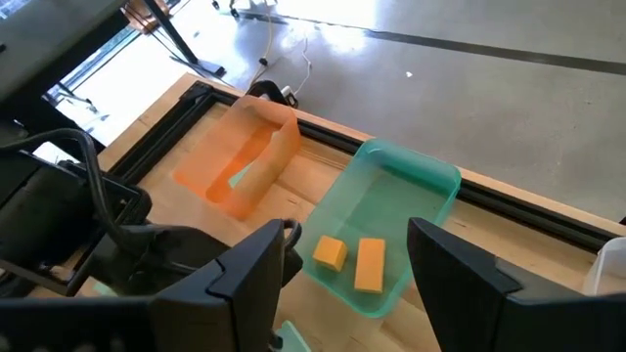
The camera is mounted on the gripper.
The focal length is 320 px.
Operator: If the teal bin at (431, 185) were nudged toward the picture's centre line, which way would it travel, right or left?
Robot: left
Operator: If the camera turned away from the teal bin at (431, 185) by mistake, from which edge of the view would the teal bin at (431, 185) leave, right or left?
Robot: right
